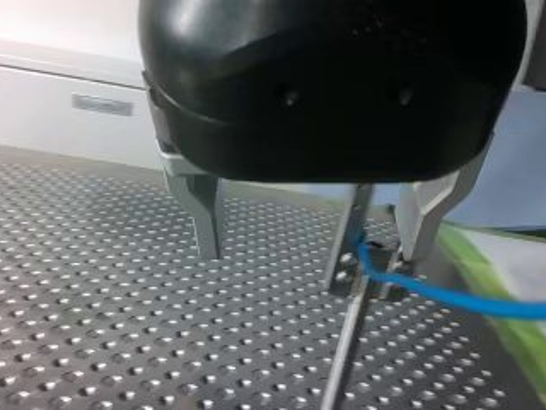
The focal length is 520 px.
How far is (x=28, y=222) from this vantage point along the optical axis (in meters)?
0.44

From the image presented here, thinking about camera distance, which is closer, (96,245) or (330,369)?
(330,369)

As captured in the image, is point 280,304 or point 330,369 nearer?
point 330,369

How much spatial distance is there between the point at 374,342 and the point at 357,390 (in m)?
0.06

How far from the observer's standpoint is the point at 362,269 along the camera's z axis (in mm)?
185

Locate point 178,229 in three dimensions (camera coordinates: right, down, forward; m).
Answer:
(-0.087, 0.023, 0.478)

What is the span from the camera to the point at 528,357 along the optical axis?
0.37m

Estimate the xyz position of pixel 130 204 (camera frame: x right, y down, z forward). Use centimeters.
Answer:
(-14.3, -0.1, 52.0)

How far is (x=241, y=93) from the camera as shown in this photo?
79mm

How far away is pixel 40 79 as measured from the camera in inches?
40.96

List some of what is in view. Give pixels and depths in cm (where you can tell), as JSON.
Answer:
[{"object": "clip", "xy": [348, 263], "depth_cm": 18.2}, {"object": "thin steel post", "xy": [342, 340]}]

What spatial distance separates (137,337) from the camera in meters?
0.31

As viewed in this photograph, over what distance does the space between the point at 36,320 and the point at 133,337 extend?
58 millimetres

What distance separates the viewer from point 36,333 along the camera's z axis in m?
0.30

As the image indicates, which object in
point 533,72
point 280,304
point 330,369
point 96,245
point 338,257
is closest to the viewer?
point 338,257

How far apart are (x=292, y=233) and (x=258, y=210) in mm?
61

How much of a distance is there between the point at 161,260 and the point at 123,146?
73.2 centimetres

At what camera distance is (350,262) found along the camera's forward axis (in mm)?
182
